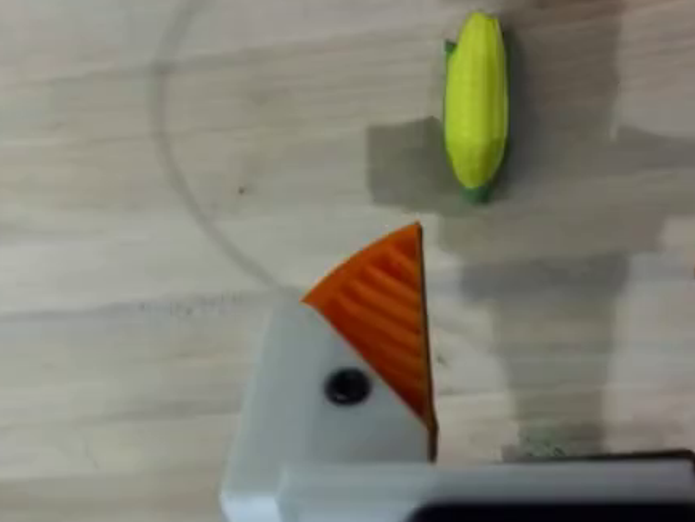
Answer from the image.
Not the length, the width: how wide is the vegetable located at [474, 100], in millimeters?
34 millimeters.
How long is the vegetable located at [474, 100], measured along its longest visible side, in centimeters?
10.0 centimeters.
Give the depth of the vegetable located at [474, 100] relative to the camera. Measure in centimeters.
29.5 centimeters.
